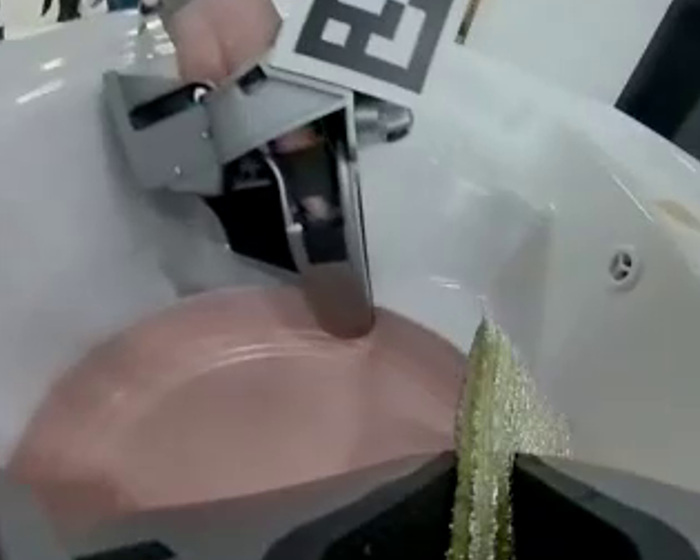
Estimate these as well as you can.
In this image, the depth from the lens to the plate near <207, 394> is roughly 17 centimeters.
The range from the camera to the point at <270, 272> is 24 centimeters.
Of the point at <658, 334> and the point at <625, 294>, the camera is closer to the point at <658, 334>.
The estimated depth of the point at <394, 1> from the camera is 11 centimeters.
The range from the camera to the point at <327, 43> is 12 centimeters.
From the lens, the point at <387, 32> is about 12 centimeters away.
